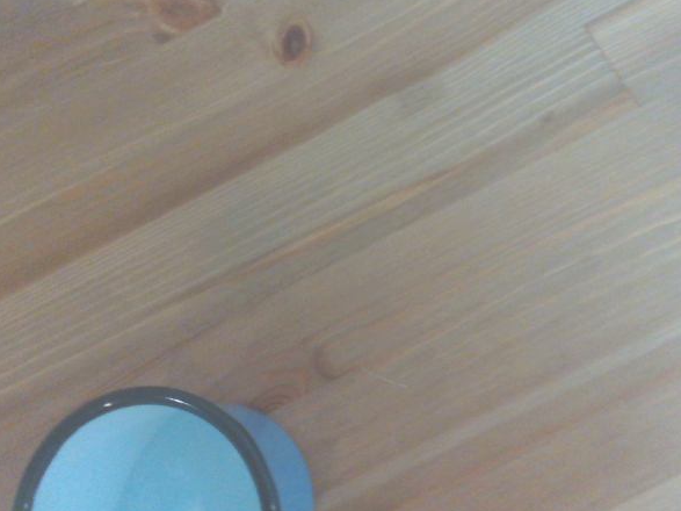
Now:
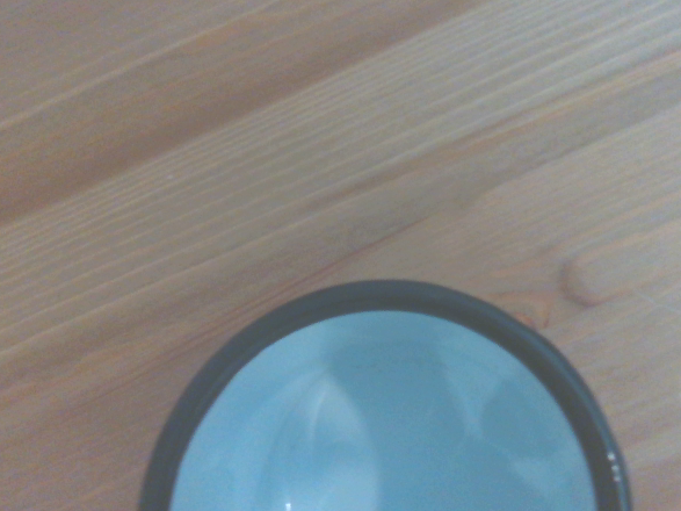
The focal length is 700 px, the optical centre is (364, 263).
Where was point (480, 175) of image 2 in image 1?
[261, 290]
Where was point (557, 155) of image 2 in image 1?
[311, 273]
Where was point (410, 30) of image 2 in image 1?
[211, 185]
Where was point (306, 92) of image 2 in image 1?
[139, 233]
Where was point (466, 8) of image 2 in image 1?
[250, 168]
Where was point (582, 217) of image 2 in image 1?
[328, 317]
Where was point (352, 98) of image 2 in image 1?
[171, 236]
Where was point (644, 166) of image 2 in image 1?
[368, 279]
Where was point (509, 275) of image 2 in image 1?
[280, 361]
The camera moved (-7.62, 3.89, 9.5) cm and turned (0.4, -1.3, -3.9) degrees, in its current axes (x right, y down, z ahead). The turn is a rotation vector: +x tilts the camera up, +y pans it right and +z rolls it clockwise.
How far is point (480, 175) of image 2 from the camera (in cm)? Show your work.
Same point in image 1: (261, 290)
Lens distortion: small
Corrected for the turn = (261, 290) rotated by (-0.4, 1.3, 3.9) degrees = (275, 288)
Parallax in x = 275 - 480 = -205 px
Pixels from centre = 275 - 364 = -89 px
Depth = (focal length · move right - pixels from centre · move ahead) / parallax = (700 · (-7.62) - (-89) · 9.5) / (-205) = (-5334 - (-845.5)) / (-205) = -4488.5 / (-205) = 21.9 cm
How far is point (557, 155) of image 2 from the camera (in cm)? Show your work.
Same point in image 1: (311, 273)
Lens distortion: small
Corrected for the turn = (311, 273) rotated by (-0.4, 1.3, 3.9) degrees = (326, 275)
Parallax in x = 326 - 557 = -231 px
Pixels from centre = 326 - 364 = -38 px
Depth = (focal length · move right - pixels from centre · move ahead) / parallax = (700 · (-7.62) - (-38) · 9.5) / (-231) = (-5334 - (-361)) / (-231) = -4973 / (-231) = 21.5 cm
